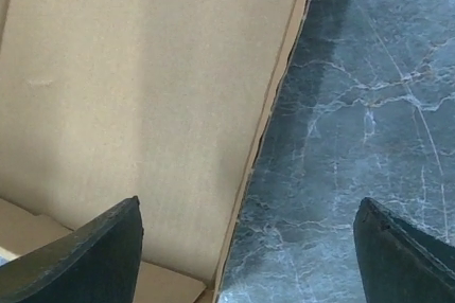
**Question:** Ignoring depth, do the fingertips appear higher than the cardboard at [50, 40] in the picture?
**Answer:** no

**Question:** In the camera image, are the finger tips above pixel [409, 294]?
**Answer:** yes

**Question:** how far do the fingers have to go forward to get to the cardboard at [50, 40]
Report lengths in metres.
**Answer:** 0.087 m

